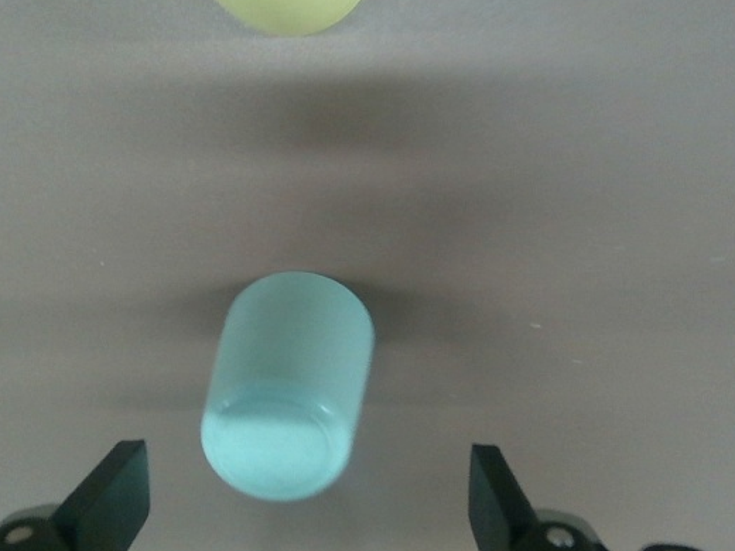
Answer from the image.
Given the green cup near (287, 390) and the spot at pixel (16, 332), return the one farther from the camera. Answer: spot at pixel (16, 332)
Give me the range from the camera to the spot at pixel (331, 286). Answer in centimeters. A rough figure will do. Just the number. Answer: 26
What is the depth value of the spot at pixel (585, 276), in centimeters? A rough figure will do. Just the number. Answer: 27
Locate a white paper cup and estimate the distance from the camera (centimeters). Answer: Not found
